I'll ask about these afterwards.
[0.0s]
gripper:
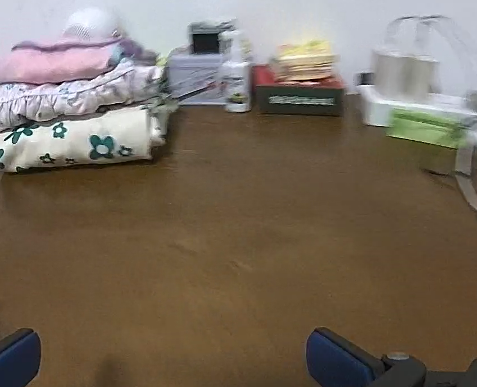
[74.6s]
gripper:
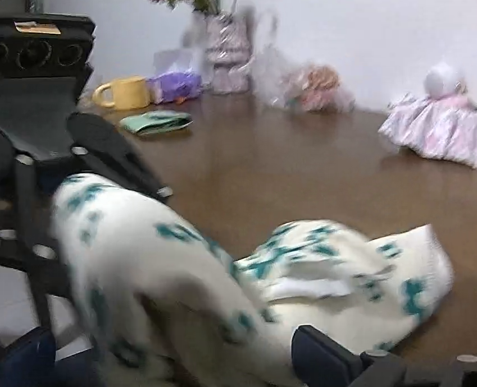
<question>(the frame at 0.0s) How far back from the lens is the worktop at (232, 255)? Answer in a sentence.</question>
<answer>The distance between the lens and the worktop at (232, 255) is 10.8 in.</answer>
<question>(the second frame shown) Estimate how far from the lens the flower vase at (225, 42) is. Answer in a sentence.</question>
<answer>From where the picture was taken, the flower vase at (225, 42) is about 47.4 in away.</answer>
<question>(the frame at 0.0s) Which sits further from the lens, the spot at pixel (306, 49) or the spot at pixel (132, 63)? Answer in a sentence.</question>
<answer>Comparing how far the spot at pixel (132, 63) and the spot at pixel (306, 49) are from the camera, the farther is the spot at pixel (306, 49).</answer>
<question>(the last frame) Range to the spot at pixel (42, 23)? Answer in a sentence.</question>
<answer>The spot at pixel (42, 23) is at a depth of 8.8 in.</answer>
